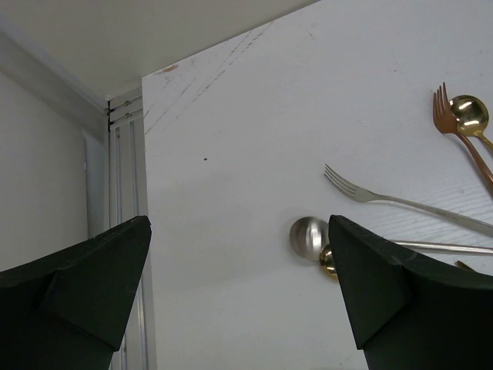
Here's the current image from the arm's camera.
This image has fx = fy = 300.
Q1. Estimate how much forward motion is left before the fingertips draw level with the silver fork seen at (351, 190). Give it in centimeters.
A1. 13.2

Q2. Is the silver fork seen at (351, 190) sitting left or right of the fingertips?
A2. right

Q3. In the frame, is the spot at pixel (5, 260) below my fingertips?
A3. yes

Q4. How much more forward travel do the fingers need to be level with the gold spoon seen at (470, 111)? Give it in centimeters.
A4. 18.2

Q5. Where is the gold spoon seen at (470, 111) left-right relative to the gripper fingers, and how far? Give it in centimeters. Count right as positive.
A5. 24.3

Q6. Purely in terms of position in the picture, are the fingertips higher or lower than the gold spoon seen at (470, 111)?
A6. lower

